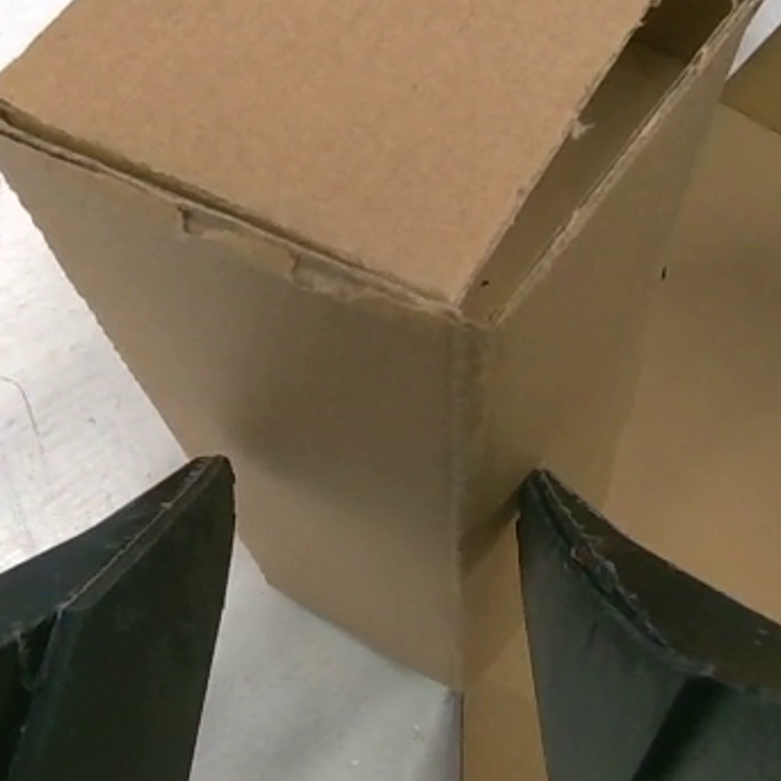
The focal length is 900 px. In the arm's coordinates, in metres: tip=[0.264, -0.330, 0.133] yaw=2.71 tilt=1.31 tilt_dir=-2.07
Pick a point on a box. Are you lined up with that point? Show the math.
Box: at (352, 149)
Going straight down, the gripper lands at: (354, 507)
Error right in the image ≈ -0.018 m
Error up in the image ≈ 0.015 m
Image right, in the arm's axes = (cos(yaw), sin(yaw)) = (cos(2.71), sin(2.71)) = (-0.908, 0.418)
Image up, in the arm's axes = (-sin(yaw), cos(yaw)) = (-0.418, -0.908)
Move = error right · image right + error up · image up = -0.018 · (-0.908, 0.418) + 0.015 · (-0.418, -0.908) = (0.010, -0.021) m
New position = tip + move = (0.264, -0.330) + (0.010, -0.021) = (0.274, -0.351) m
Distance to move = √(0.010² + (-0.021)²) = 0.023 m
Lined up (within 0.02 m)? 0.023 ≥ 0.02, so no
